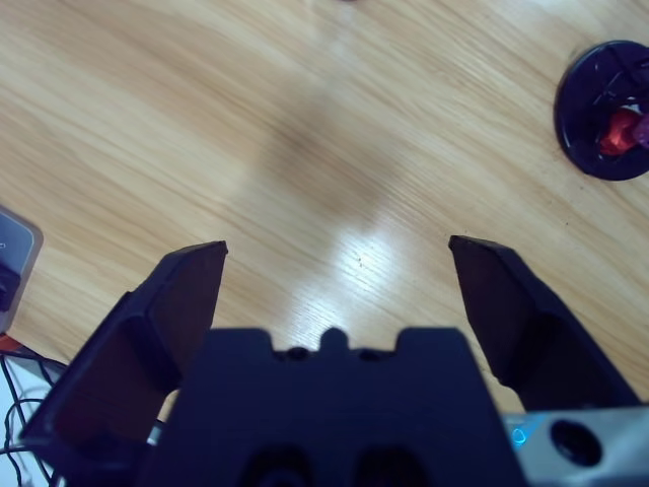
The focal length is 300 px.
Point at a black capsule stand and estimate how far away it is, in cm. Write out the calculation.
Position in the image: (606, 80)
Opposite edges: (601, 44), (601, 178)
Size in the image = 178 - 44 = 134 px
Actual size ≈ 10.3 cm
Depth = focal length * actual size / size in the image = 300 * 10.3 / 134 = 23.1 cm
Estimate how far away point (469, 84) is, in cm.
23.9
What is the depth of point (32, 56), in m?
0.232
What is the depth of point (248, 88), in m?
0.239
